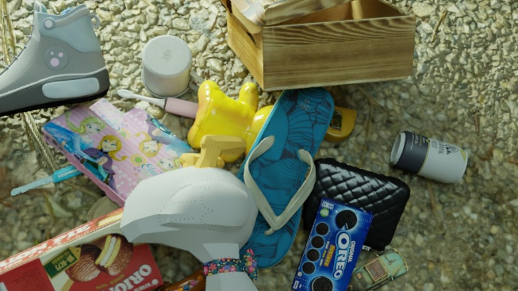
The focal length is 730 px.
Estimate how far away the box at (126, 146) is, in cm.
111.7
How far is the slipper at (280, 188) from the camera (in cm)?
108.0
